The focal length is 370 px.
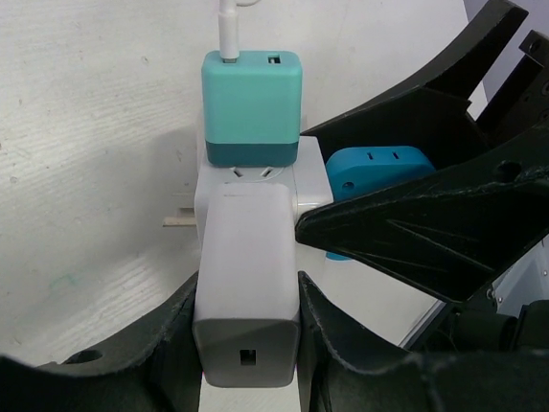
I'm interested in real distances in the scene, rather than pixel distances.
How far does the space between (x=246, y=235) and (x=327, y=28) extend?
0.944ft

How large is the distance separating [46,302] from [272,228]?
0.160 m

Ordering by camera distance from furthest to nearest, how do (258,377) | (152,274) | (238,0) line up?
(238,0)
(152,274)
(258,377)

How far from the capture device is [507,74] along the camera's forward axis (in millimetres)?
531

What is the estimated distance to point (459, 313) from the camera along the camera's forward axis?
0.429 meters

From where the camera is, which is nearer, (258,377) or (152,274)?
(258,377)

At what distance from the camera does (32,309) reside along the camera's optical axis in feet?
0.665

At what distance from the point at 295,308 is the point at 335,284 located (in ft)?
0.804

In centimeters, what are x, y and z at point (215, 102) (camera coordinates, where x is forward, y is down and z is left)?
(14.8, -4.1, 2.3)

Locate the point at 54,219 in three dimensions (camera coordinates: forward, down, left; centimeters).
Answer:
(21.1, 0.8, 12.6)

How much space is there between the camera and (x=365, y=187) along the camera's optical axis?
0.176 m

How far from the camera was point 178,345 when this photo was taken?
0.291 ft

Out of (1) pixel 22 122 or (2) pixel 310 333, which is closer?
(2) pixel 310 333

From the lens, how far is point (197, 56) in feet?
0.876

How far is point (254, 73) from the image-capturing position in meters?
0.143

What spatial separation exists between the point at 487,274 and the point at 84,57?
0.798 ft

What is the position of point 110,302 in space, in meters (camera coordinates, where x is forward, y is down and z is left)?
(0.227, 0.059, 0.101)

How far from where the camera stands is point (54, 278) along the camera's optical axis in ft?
0.687

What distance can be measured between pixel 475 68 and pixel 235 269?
15.5cm

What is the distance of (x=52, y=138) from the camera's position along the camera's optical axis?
21.2 cm

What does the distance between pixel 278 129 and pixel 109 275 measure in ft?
0.475

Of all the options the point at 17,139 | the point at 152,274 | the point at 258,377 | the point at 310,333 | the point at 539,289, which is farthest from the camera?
the point at 539,289

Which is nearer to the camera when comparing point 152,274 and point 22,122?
point 22,122
